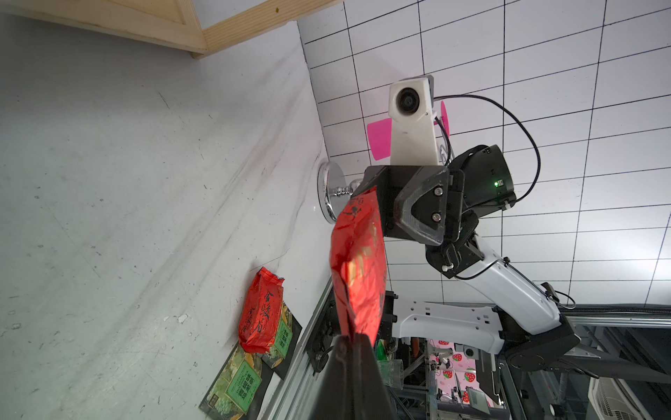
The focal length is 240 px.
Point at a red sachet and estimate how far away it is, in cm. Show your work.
Pixel: (257, 328)
Edges: (243, 307), (280, 315)
Span in the image = √((280 - 243)² + (315 - 307)²) = 38 px
Actual span ≈ 5.0 cm
Depth = focal length × actual span / span in the image = 240 × 5.0 / 38 = 31.6 cm
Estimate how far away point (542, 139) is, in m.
0.541
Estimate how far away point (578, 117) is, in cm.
51.0
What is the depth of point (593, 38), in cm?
46.0
